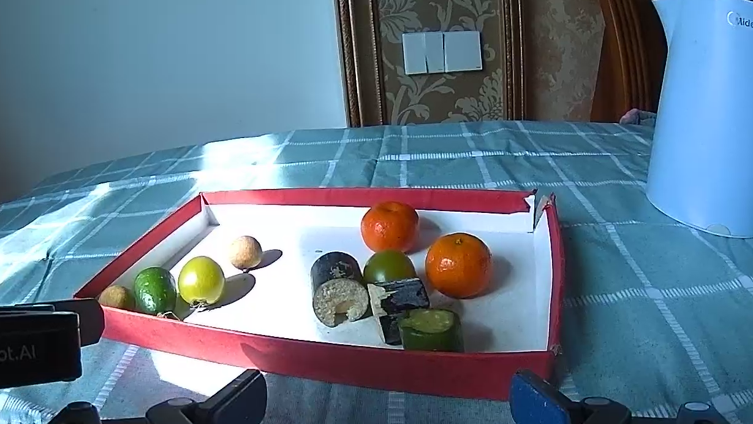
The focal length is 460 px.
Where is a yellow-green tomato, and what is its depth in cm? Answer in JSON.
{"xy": [201, 277], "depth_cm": 29.3}
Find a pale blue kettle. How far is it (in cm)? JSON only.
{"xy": [722, 158], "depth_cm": 32.3}
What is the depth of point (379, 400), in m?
0.228
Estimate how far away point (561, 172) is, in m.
0.491
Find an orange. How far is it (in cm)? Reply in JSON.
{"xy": [459, 260], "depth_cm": 28.2}
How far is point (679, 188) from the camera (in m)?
0.365
